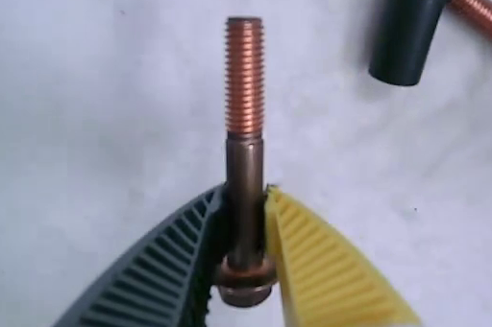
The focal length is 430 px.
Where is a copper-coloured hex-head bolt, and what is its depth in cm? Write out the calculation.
Pixel: (246, 274)
Edge pixels: (246, 17), (246, 306)
Size in the image = 306 - 17 = 289 px
Actual size: about 7.8 cm
Depth = focal length * actual size / size in the image = 430 * 7.8 / 289 = 11.6 cm
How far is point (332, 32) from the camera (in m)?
0.14
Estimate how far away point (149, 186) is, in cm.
17.3
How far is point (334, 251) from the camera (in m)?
0.10
